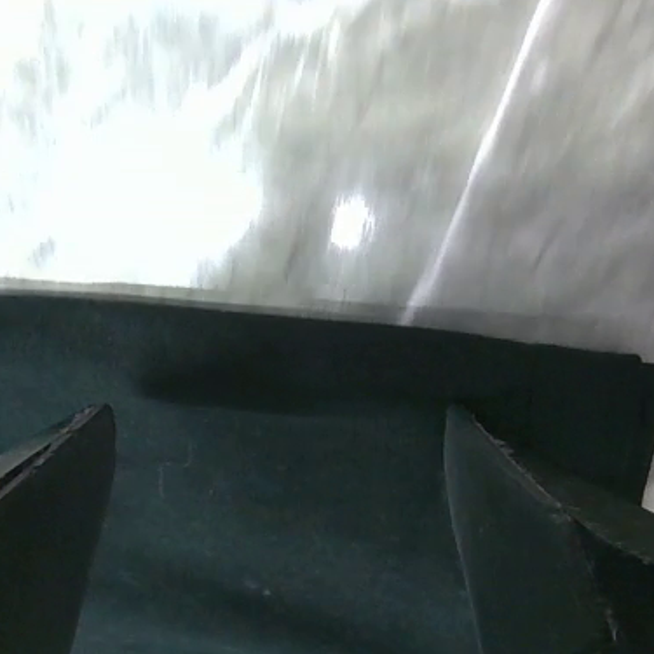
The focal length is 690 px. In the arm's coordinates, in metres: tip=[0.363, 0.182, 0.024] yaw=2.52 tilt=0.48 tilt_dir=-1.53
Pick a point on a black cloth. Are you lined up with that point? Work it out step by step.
Black cloth: at (278, 609)
Where the gripper would land: (290, 400)
Error right in the picture ≈ -0.005 m
Error up in the picture ≈ -0.072 m
Picture right, in the arm's axes = (cos(yaw), sin(yaw)) = (cos(2.52), sin(2.52)) = (-0.813, 0.582)
Picture up, in the arm's axes = (-sin(yaw), cos(yaw)) = (-0.582, -0.813)
Move = error right * picture right + error up * picture up = -0.005 * (-0.813, 0.582) + (-0.072) * (-0.582, -0.813) = (0.046, 0.056) m
Target = tip + move = (0.363, 0.182) + (0.046, 0.056) = (0.409, 0.238) m
Distance to move = sqrt(0.046^2 + 0.056^2) = 0.072 m
Lined up (within 0.02 m)? 0.072 >= 0.02, so no
